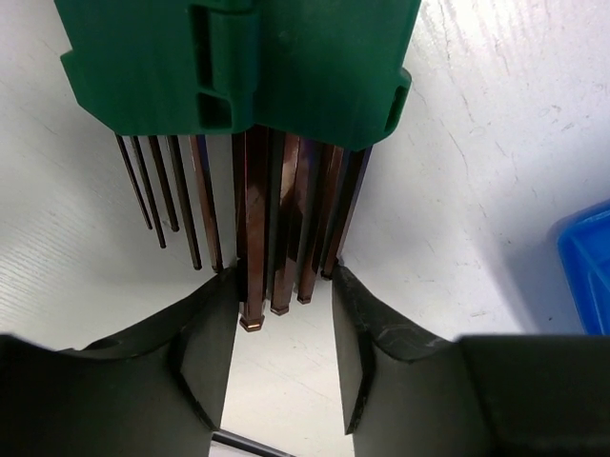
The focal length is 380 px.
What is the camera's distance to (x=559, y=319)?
0.18m

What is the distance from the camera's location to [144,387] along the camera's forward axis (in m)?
0.06

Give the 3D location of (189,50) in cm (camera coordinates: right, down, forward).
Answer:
(-1.9, -3.2, 6.6)

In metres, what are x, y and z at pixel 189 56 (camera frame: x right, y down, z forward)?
(-0.020, -0.032, 0.067)

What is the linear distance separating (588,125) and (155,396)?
0.431ft

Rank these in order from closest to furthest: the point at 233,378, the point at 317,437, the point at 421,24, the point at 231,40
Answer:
the point at 231,40, the point at 421,24, the point at 233,378, the point at 317,437

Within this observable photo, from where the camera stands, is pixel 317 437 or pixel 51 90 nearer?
pixel 51 90

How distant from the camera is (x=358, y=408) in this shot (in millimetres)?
92

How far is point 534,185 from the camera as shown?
121mm

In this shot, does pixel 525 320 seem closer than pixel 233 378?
Yes

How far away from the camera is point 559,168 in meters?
0.12

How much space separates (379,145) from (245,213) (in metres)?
0.05

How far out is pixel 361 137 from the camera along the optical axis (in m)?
0.08

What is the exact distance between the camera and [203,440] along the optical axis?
103mm

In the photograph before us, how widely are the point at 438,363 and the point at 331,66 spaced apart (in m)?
0.06

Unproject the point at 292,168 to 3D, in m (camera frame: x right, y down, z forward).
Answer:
(-0.002, -0.019, 0.108)

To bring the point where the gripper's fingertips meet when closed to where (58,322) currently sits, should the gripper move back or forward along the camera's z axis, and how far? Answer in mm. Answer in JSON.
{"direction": "forward", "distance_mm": 25}

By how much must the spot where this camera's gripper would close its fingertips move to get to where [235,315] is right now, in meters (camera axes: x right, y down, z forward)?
(-0.019, 0.017, 0.000)

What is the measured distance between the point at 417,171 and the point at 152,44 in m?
0.08

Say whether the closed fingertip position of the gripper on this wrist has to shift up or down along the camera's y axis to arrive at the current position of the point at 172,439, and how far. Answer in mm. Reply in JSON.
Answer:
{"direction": "down", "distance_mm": 28}

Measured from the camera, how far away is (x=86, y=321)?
0.17 meters

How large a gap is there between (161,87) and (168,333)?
0.05 metres

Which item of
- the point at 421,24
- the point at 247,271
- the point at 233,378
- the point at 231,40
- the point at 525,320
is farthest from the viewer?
the point at 233,378

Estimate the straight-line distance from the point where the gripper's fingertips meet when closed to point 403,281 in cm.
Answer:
5.0

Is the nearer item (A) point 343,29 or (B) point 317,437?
(A) point 343,29

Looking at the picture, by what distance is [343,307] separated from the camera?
0.391 feet

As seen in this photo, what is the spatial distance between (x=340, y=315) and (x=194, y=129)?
78mm
